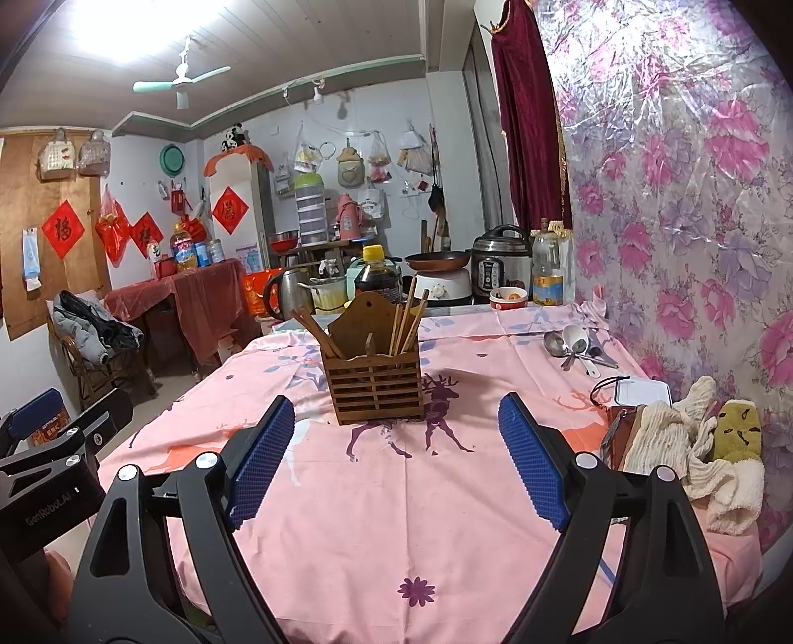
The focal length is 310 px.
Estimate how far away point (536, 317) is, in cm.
78.0
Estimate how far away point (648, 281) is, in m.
0.454
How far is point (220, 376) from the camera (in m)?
0.667
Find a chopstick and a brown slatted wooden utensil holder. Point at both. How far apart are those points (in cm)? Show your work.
Chopstick: pixel (414, 329), depth ≈ 41.7 cm
Brown slatted wooden utensil holder: pixel (378, 385), depth ≈ 45.3 cm
Offset across the image ≈ 10.1 cm
Depth offset = 45.3 - 41.7 = 3.6 cm
Total distance = √(offset across the image² + depth offset²) = √(10.1² + 3.6²) = 10.7 cm
